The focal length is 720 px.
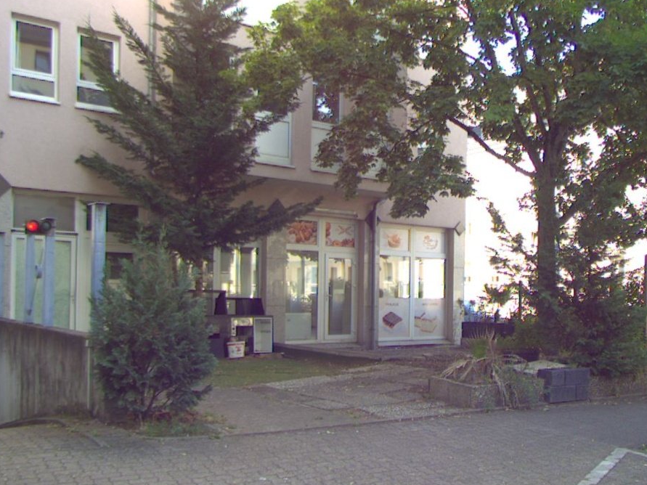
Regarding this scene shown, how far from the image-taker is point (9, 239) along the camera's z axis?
13.4 m

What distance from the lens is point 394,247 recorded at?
18800 mm

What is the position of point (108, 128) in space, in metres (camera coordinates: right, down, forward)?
(-4.18, -2.13, 14.44)

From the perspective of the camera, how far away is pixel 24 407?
10.3 metres

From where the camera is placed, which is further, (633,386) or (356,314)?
(356,314)

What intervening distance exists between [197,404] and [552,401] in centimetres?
443

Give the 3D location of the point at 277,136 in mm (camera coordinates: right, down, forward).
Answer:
(-980, -2176, 15653)

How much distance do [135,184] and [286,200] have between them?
16.5 ft

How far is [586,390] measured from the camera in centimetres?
928

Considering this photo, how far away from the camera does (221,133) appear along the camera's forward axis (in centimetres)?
1227

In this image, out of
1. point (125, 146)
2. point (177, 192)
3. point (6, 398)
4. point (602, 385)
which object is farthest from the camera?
point (177, 192)

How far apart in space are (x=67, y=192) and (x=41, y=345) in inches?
208

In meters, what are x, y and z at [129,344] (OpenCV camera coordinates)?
(-1.89, 0.97, 7.10)

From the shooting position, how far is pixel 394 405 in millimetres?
8470

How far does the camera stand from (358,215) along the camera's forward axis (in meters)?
17.9

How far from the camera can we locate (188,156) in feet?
43.9

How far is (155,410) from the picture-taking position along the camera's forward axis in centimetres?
762

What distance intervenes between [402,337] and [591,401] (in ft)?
32.1

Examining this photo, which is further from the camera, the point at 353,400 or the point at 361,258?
the point at 361,258

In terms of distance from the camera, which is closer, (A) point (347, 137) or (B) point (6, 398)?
(A) point (347, 137)

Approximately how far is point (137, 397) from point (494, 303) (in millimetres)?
12745

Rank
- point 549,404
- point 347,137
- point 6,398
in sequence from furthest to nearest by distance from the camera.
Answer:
point 6,398 > point 347,137 > point 549,404

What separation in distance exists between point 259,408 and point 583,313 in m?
4.85
